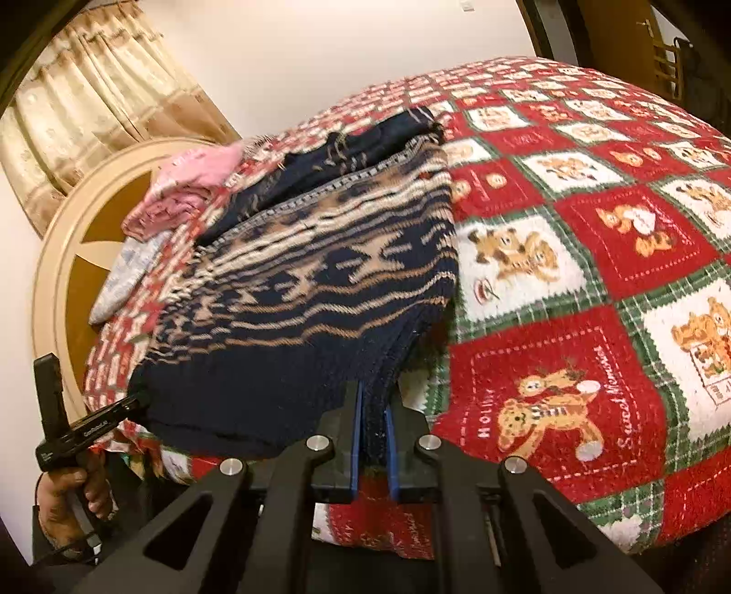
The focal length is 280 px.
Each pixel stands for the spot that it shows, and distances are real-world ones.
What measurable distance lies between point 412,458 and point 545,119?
440 millimetres

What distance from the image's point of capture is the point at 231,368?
0.691 feet

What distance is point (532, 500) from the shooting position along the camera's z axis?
5.2cm

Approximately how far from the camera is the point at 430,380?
13.9 cm

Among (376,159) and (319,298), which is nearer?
(319,298)

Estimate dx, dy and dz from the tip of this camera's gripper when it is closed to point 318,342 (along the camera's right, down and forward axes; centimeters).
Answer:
(-3.5, -1.8, 5.7)

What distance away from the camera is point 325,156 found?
435 mm

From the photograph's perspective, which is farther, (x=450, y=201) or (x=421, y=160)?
(x=421, y=160)

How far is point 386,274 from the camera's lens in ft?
0.628

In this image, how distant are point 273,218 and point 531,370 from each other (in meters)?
0.373

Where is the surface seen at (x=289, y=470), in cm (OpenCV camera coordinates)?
(-2.1, 4.1, 6.3)

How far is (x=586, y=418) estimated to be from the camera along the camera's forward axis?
86 millimetres

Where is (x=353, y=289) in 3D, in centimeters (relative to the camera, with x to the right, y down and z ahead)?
(-1.1, -1.7, 19.9)

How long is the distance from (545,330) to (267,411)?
0.173m

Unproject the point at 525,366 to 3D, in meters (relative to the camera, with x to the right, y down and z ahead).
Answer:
(0.076, 0.025, 0.120)

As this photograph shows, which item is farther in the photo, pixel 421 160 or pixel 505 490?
pixel 421 160

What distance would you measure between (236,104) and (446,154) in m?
2.118

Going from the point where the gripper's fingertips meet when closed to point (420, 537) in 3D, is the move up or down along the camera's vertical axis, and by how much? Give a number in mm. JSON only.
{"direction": "down", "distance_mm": 71}

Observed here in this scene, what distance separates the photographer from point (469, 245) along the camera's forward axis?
17.8cm

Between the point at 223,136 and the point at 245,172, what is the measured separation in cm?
107.3

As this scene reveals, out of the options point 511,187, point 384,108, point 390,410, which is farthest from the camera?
point 384,108

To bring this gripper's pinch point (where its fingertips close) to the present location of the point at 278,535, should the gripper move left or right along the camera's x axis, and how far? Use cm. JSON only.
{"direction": "left", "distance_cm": 2.0}

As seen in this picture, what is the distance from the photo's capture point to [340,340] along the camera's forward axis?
0.580ft

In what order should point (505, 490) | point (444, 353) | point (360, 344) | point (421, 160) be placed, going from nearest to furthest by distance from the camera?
point (505, 490)
point (444, 353)
point (360, 344)
point (421, 160)

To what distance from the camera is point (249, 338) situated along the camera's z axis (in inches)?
8.76

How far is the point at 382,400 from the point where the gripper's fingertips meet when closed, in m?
0.022

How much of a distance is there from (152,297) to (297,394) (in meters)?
0.561
